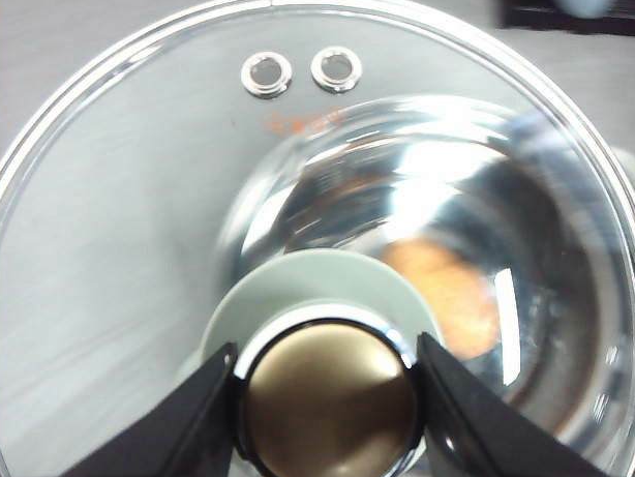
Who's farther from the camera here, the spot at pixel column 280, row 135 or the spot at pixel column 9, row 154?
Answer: The spot at pixel column 280, row 135
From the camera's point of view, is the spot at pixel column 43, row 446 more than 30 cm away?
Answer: Yes
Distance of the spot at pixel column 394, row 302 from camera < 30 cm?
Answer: Yes
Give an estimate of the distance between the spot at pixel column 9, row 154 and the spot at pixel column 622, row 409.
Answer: About 23.0 cm
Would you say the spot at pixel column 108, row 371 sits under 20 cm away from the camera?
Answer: No
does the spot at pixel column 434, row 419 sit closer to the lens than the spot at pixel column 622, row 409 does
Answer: Yes
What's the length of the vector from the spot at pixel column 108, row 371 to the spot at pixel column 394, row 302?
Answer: About 31.6 cm
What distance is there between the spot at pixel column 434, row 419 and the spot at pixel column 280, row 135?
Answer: About 36.9 cm
